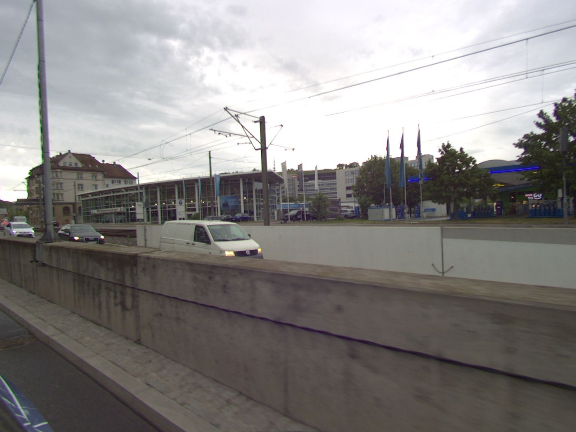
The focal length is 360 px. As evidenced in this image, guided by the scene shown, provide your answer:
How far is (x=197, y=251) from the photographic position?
1297 cm

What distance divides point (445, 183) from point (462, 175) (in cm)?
195

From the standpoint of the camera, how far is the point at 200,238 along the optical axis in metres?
13.4

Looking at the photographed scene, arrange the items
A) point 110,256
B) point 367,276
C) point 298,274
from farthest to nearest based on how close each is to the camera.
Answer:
point 110,256 > point 298,274 > point 367,276

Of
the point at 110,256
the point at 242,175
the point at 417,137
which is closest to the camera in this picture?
the point at 110,256

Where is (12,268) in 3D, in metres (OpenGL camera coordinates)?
(-5.89, -1.08, -7.82)

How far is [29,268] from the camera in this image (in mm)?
6943

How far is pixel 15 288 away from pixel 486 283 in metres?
11.5

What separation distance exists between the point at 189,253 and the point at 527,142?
2998 cm

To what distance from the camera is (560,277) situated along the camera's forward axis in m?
8.86

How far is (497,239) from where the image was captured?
386 inches

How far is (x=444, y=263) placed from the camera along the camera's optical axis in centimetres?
1083

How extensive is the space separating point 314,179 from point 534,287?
1770 inches

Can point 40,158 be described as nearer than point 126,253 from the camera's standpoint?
Yes

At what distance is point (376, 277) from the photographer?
1233 centimetres

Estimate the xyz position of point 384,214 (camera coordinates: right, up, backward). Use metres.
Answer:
(14.45, 0.16, -53.44)

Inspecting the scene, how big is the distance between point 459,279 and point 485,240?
137 cm

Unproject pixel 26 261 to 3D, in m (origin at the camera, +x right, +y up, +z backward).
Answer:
(-4.99, -0.84, -6.96)

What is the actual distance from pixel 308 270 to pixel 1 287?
926cm

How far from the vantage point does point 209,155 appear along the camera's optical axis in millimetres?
57190

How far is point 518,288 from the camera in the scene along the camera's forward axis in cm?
948

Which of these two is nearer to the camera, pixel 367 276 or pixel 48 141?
pixel 48 141
